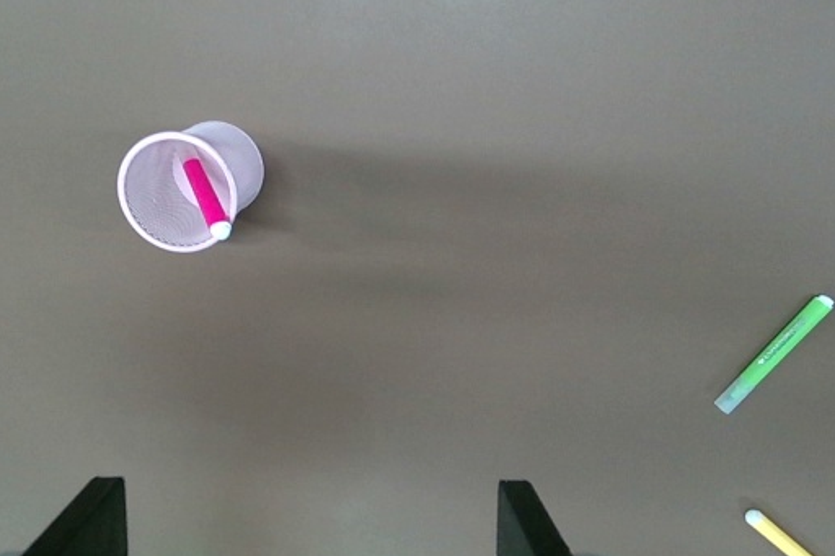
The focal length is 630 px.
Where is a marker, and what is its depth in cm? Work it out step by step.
Location: (817, 308)
Edge pixels: (720, 408), (828, 297)
Span in the image = √((828 - 720)² + (408 - 297)²) = 155 px
Physical span ≈ 13.0 cm
Depth = focal length · physical span / span in the image = 630 · 13.0 / 155 = 52.8 cm
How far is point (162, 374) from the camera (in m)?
0.631
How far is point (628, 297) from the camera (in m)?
0.552
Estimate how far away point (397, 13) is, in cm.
49.6
